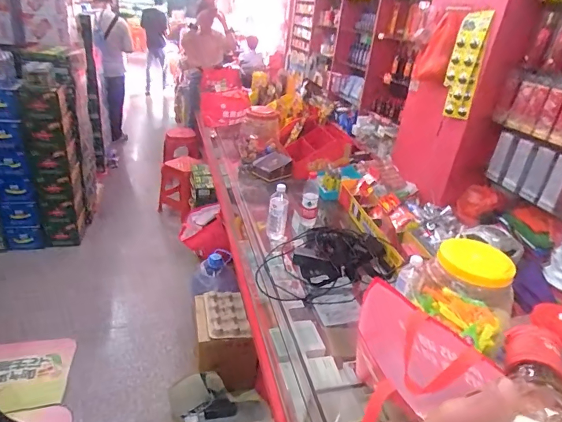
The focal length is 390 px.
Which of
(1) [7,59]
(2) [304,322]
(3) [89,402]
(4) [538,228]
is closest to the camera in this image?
(2) [304,322]

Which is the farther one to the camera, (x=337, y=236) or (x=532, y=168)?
(x=532, y=168)

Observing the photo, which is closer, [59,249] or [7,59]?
[7,59]

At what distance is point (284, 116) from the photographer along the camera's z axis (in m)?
2.46

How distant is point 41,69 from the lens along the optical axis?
2.00 metres

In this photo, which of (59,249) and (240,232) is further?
(59,249)

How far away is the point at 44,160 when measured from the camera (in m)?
2.11

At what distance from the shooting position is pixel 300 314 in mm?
1432

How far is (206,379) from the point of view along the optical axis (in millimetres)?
1517

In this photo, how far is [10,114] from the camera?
201.2cm

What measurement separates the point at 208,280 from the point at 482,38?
2.04m

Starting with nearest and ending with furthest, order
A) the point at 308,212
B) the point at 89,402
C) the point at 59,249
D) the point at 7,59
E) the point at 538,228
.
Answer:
the point at 308,212, the point at 89,402, the point at 7,59, the point at 538,228, the point at 59,249

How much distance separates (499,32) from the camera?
221.8 centimetres

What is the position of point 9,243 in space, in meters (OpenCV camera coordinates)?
(-1.668, 0.202, 2.368)

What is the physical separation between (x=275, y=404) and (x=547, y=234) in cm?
167.5

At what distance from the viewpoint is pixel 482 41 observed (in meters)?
2.22

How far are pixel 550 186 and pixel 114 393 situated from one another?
2.40 metres

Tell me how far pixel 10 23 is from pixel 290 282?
2.19 meters

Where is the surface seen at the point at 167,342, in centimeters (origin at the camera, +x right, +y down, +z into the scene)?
(-57.6, 66.7, 195.8)

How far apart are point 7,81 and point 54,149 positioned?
39.9cm

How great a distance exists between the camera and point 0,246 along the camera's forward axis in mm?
2360

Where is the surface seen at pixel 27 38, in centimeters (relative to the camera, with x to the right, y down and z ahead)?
(-151.7, -103.0, 230.7)

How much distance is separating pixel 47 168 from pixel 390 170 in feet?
7.20
